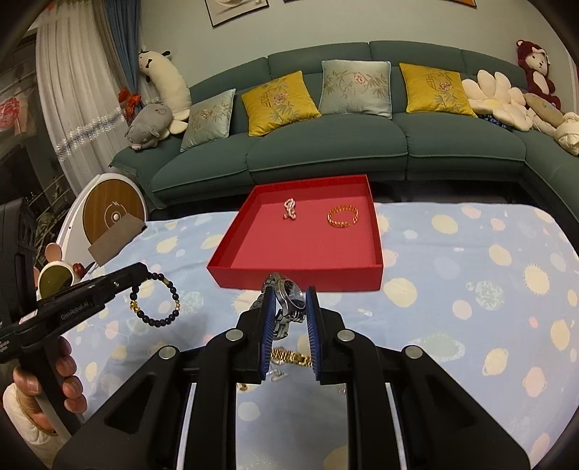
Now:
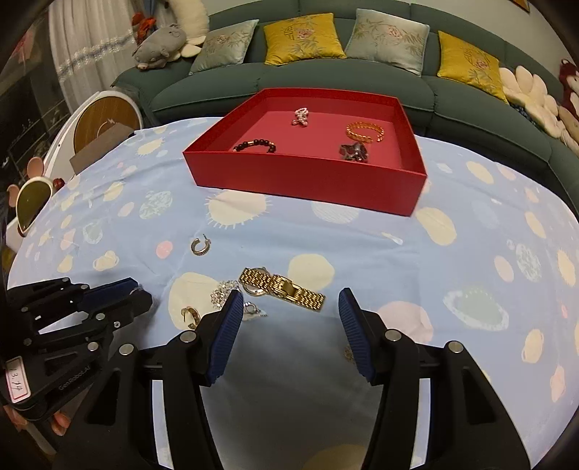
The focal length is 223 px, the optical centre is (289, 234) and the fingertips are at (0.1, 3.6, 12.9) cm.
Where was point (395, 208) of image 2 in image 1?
[367, 287]
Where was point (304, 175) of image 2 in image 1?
[298, 280]
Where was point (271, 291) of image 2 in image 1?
[288, 361]
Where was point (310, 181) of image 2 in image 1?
[303, 283]
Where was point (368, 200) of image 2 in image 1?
[346, 287]
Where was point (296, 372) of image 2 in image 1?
[311, 405]
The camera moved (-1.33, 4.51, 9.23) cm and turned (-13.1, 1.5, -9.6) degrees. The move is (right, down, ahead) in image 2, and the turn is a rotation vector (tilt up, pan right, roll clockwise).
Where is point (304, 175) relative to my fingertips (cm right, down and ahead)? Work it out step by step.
In image 1: (298, 280)
Lens distortion: small
Without the rotation = (298, 280) rotated by (13.1, -1.5, 9.6) degrees = (289, 229)
Disparity in y = 229 − 175 = 54 px
Pixels from centre = 229 − 234 = -5 px
Depth = (focal length × move down − pixels from centre × move ahead) / disparity = (223 × 4.51 − (-5) × 9.23) / 54 = (1005.73 − (-46.15)) / 54 = 1051.88 / 54 = 19.5 cm
Right of the camera ≈ 1.3 cm
Down from the camera ≈ -5.4 cm
From the fingertips = (right, down, depth) − fingertips = (1.3, -5.4, 19.5) − (0.1, 3.6, 12.9) = (1.2, -9.0, 6.6) cm
Would closing now pinch that exact spot? no
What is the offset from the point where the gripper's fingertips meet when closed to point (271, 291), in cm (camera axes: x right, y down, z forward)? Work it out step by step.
In image 1: (288, 361)
Lens distortion: too large to triangulate
Estimated depth ≈ 15.4 cm
Right of the camera = (x − centre x) × depth / focal length = (271 − 289) × 15.4 / 223 = -1.2 cm
Down from the camera = (y − centre y) × depth / focal length = (291 − 234) × 15.4 / 223 = 3.9 cm
From the fingertips = (right, down, depth) − fingertips = (-1.2, 3.9, 15.4) − (0.1, 3.6, 12.9) = (-1.3, 0.3, 2.5) cm
Would closing now pinch that exact spot? no
